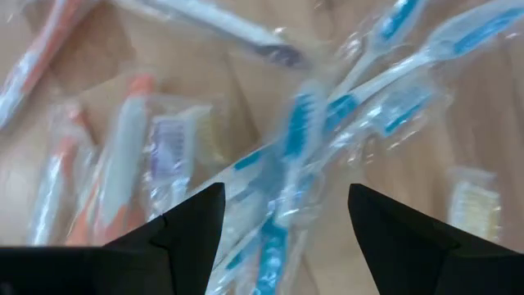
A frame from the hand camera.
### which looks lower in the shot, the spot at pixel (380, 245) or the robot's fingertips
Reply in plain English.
In the shot, the spot at pixel (380, 245) appears lower than the robot's fingertips.

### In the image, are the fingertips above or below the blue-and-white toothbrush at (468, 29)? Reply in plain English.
In the image, the fingertips are below the blue-and-white toothbrush at (468, 29).

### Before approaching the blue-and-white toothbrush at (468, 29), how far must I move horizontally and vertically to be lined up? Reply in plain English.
Roughly 67 millimeters right and 63 millimeters up.

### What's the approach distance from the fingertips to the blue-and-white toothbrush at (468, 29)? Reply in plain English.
13 millimeters more.

